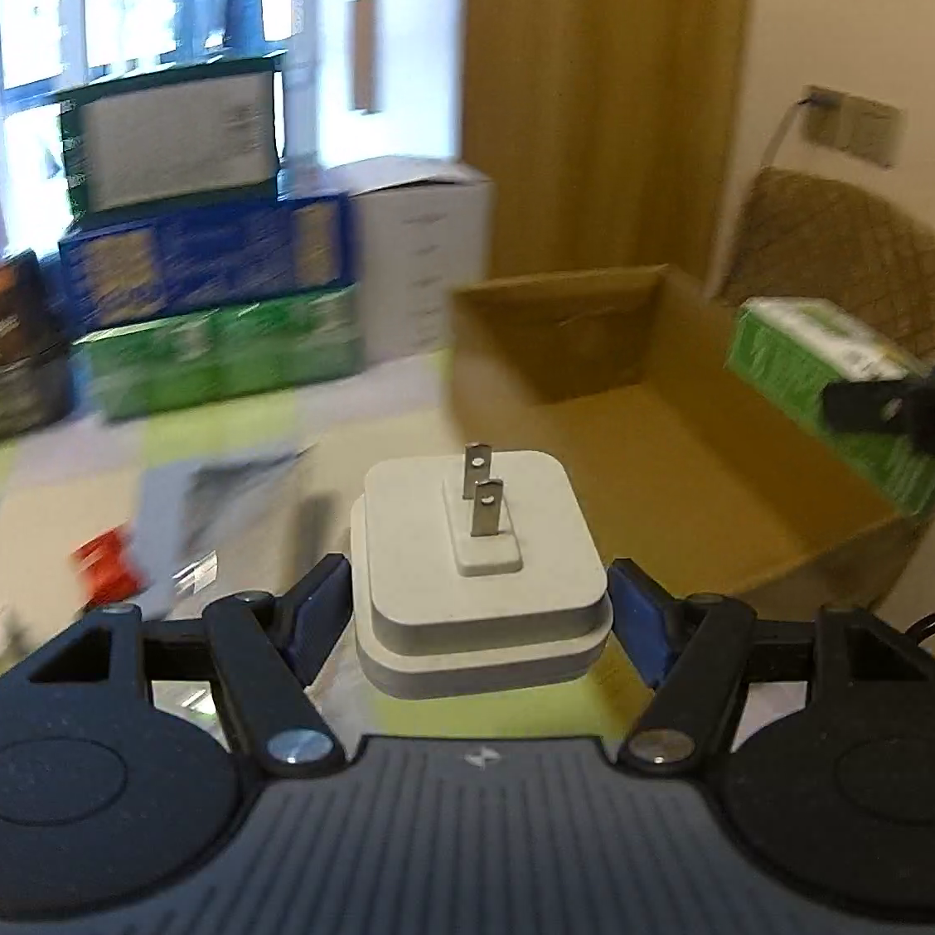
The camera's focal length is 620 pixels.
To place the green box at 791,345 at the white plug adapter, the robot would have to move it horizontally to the left in the image.
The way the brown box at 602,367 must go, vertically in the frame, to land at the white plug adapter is down.
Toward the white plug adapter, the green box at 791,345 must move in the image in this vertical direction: down.
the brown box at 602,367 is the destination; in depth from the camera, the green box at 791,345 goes farther
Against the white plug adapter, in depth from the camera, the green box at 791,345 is farther.
